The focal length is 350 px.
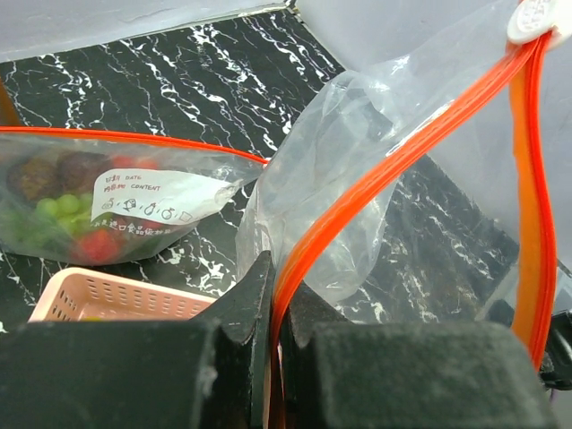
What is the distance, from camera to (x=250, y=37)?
0.71m

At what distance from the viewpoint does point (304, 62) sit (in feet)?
2.37

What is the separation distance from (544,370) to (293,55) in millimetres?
663

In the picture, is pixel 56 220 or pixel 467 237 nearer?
pixel 56 220

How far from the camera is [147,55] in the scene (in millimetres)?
590

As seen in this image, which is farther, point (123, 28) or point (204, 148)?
point (123, 28)

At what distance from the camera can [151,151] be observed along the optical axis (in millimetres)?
281

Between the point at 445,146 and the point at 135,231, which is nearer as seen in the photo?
the point at 135,231

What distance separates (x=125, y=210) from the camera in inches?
12.30

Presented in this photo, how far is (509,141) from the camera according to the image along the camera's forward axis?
630 millimetres

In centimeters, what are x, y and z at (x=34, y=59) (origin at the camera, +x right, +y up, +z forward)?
(-37.5, 23.2, 51.2)

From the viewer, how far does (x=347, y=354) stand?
3.1 cm

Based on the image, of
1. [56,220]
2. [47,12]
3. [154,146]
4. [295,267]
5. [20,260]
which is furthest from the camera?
[47,12]

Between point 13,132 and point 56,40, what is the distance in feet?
1.37

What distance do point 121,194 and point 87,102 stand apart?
0.29m

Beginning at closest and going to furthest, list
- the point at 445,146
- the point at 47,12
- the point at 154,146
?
the point at 154,146, the point at 47,12, the point at 445,146

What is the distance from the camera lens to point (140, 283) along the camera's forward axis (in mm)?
330

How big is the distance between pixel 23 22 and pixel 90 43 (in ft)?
0.29

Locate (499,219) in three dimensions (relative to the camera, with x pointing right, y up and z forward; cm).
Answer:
(42.0, -1.0, 69.1)

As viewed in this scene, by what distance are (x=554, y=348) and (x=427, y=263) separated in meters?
0.20

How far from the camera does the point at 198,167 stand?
309 mm

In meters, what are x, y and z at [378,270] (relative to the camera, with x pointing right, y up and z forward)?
(0.140, -0.084, 0.534)

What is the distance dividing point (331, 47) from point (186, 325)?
86.2 cm
